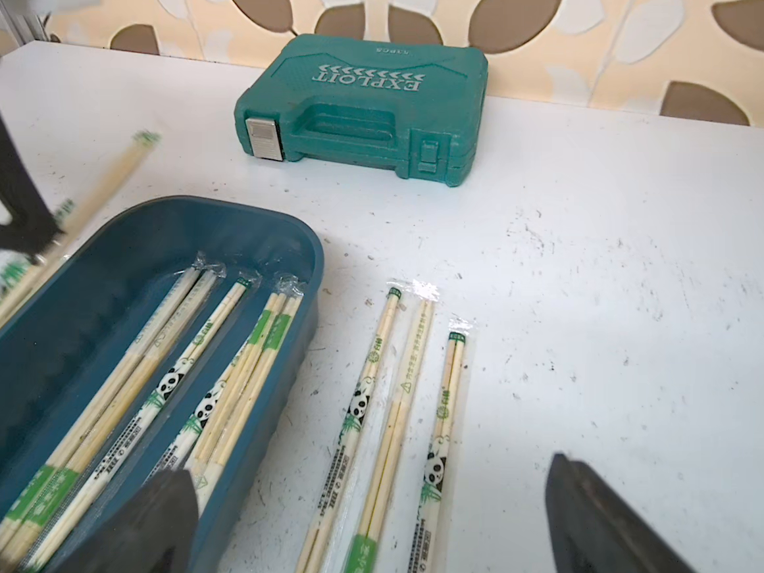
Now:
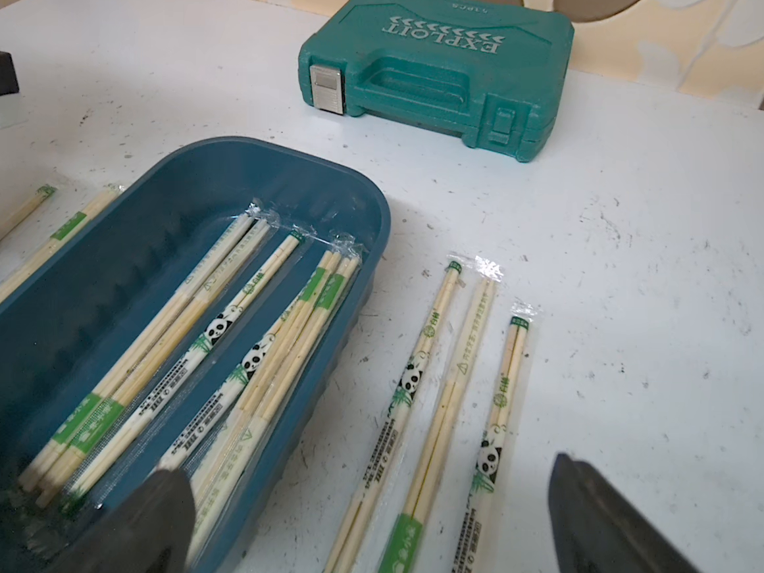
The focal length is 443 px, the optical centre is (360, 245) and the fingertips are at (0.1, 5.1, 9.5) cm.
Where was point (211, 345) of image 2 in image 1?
[164, 400]
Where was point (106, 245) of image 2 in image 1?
[52, 316]
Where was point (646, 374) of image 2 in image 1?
[573, 369]
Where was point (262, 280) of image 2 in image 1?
[211, 330]
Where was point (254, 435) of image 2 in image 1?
[210, 482]
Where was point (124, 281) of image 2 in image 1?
[71, 349]
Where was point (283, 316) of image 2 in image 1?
[234, 361]
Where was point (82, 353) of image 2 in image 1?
[33, 426]
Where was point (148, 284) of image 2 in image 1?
[97, 349]
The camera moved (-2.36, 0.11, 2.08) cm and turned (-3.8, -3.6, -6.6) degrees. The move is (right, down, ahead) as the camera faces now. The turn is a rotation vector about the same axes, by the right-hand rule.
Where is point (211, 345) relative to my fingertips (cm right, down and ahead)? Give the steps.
In image 1: (164, 400)
Lens distortion: small
Corrected for the turn = (164, 400) rotated by (3.8, 3.6, 6.6) degrees = (186, 344)
Shift in x = 186 - 211 = -25 px
Pixels from centre = 186 - 360 = -174 px
Depth = (focal length · move right - pixels from centre · move ahead) / shift = (443 · (-2.36) - (-174) · 2.08) / (-25) = (-1045.48 - (-361.92)) / (-25) = -683.56 / (-25) = 27.3 cm
Right of the camera ≈ -9.2 cm
Down from the camera ≈ 5.8 cm
From the fingertips = (right, down, depth) - fingertips = (-9.2, 5.8, 27.3) - (0.1, 5.1, 9.5) = (-9.3, 0.7, 17.8) cm
Between the fingers? no
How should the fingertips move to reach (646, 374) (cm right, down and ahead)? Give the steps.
In image 1: (573, 369)
Lens distortion: small
Corrected for the turn = (573, 369) rotated by (3.8, 3.6, 6.6) degrees = (590, 367)
Shift in x = 590 - 646 = -56 px
Pixels from centre = 590 - 360 = 230 px
Depth = (focal length · move right - pixels from centre · move ahead) / shift = (443 · (-2.36) - 230 · 2.08) / (-56) = (-1045.48 - 478.4) / (-56) = -1523.88 / (-56) = 27.2 cm
Right of the camera ≈ 17.5 cm
Down from the camera ≈ 7.4 cm
From the fingertips = (right, down, depth) - fingertips = (17.5, 7.4, 27.2) - (0.1, 5.1, 9.5) = (17.4, 2.3, 17.7) cm
Between the fingers? no
